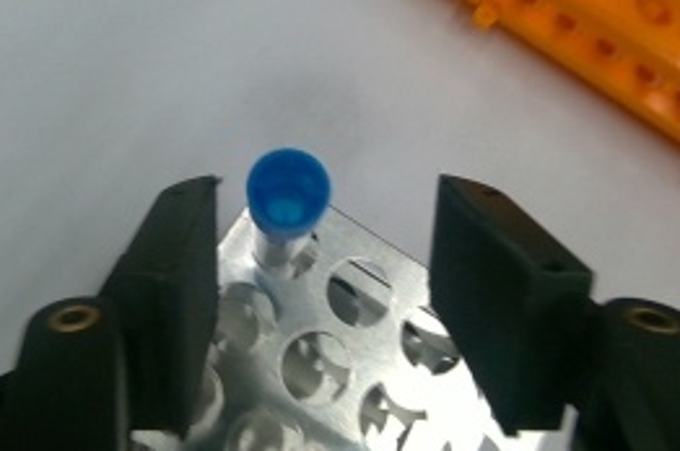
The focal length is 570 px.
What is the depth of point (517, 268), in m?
0.07
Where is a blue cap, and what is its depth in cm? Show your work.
Position in the image: (289, 190)
Opposite edges: (289, 149), (289, 239)
Apparent size = 239 − 149 = 90 px
Physical size ≈ 1.8 cm
Distance from the camera = focal length × physical size / apparent size = 570 × 1.8 / 90 = 11.4 cm
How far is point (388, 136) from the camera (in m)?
0.26
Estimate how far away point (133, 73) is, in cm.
24.6
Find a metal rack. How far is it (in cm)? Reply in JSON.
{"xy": [349, 374], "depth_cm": 14.5}
